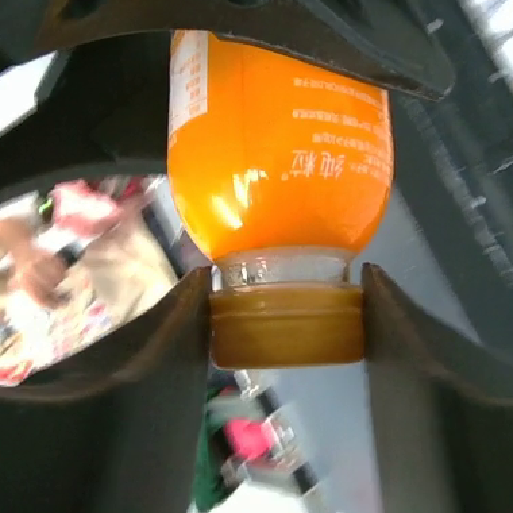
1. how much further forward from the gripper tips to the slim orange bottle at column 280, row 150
~0.009 m
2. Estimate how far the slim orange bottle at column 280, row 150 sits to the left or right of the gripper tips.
0.002 m to the left
